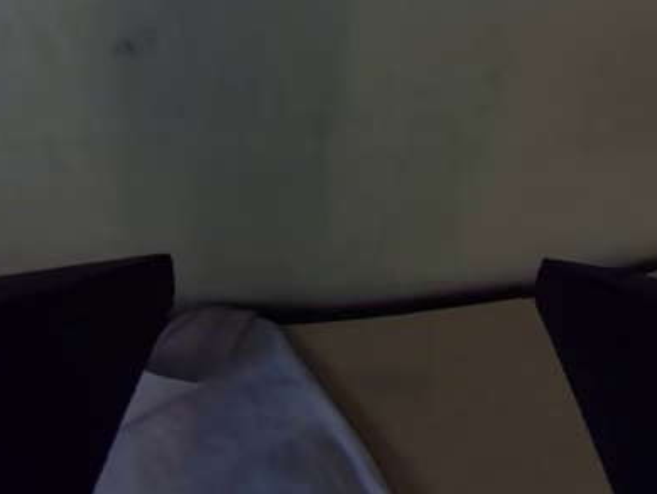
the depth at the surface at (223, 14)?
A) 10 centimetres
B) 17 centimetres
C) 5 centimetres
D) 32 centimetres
B
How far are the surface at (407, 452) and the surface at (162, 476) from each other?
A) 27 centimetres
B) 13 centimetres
B
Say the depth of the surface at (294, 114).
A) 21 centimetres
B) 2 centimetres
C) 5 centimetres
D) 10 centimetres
A
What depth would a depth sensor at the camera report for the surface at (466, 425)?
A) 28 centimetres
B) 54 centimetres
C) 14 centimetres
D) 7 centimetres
A
